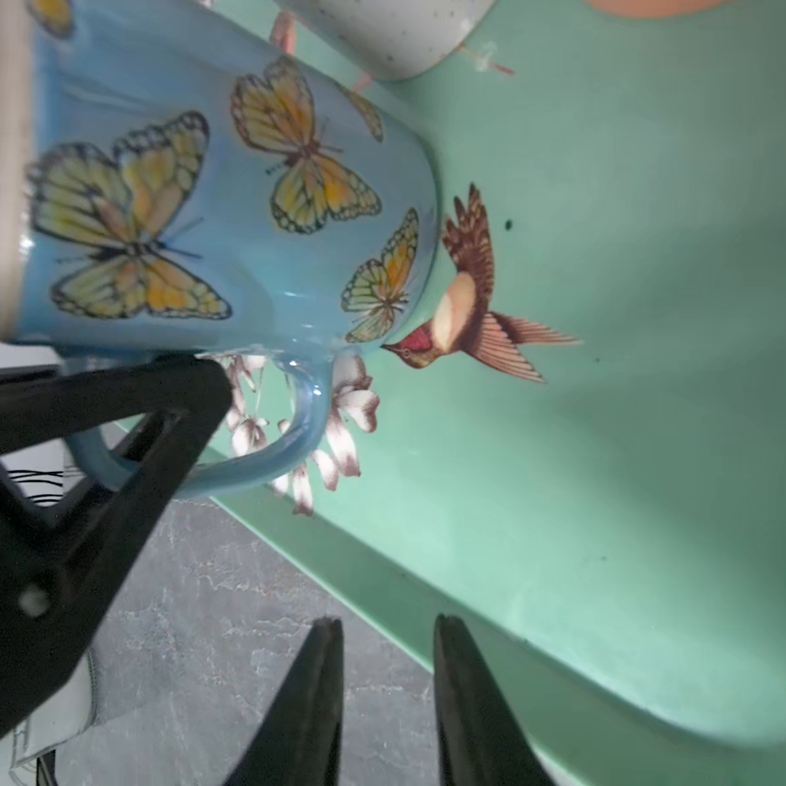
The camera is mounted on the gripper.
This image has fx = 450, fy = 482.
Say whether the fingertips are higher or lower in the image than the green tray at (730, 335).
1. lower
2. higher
1. lower
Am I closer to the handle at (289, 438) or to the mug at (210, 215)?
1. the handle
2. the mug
1. the handle
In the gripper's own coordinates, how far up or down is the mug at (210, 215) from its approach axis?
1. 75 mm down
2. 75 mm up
2. 75 mm up
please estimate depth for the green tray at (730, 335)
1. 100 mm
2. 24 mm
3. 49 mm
1. 100 mm
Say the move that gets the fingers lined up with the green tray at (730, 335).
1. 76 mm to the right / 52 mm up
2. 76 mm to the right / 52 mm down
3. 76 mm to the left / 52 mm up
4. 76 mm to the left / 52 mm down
1. 76 mm to the right / 52 mm up
